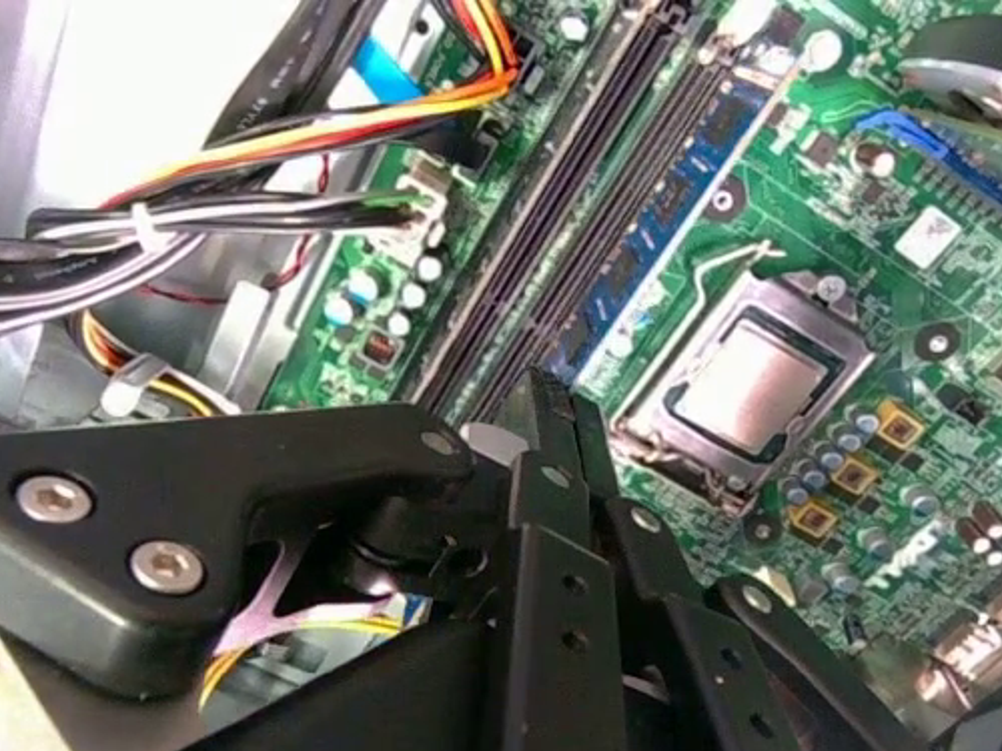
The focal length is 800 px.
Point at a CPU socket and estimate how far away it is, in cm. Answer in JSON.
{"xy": [762, 361], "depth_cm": 21.8}
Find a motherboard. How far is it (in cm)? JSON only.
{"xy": [824, 261], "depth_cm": 20.9}
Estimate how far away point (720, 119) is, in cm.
17.4
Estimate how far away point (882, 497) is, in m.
0.246
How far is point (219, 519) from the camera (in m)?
0.082
